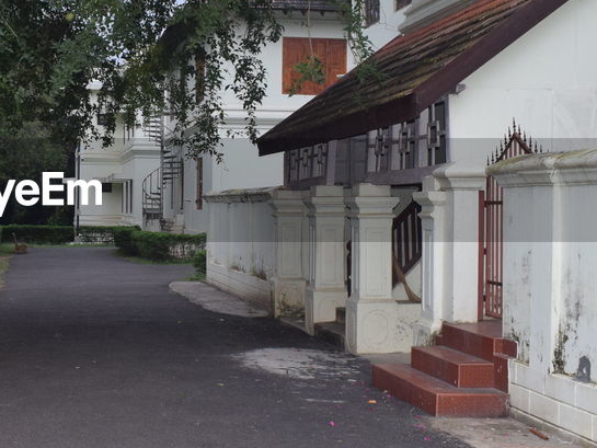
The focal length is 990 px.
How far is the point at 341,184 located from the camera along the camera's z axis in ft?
51.1

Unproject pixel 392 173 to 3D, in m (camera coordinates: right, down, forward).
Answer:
(1.15, -0.64, 12.80)

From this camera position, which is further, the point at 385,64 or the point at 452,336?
the point at 385,64

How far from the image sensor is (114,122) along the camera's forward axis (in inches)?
525

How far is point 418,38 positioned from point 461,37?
8.18 ft

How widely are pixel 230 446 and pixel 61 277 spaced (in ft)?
58.9

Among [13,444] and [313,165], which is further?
[313,165]

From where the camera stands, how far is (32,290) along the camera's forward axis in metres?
20.5

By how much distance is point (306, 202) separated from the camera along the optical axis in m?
13.7

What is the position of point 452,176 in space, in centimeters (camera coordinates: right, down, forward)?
(143, -45, 971)

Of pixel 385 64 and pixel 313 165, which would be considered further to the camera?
pixel 313 165

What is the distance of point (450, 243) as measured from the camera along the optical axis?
982 centimetres

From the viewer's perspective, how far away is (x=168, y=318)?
607 inches

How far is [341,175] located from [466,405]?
327 inches

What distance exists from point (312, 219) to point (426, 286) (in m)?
3.43

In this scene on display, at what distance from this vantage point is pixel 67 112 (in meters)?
12.5

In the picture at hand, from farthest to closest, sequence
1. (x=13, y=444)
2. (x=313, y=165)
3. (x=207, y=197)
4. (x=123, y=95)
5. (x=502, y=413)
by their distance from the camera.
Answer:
(x=207, y=197), (x=313, y=165), (x=123, y=95), (x=502, y=413), (x=13, y=444)

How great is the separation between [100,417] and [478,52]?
4698 millimetres

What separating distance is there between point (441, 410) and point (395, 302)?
3.46 metres

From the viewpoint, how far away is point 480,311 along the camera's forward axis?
9.76 metres

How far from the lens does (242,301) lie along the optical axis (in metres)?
18.3

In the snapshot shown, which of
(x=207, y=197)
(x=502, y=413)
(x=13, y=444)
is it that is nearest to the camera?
(x=13, y=444)

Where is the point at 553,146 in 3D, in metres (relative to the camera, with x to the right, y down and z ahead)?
(2.41, -0.75, 10.03)
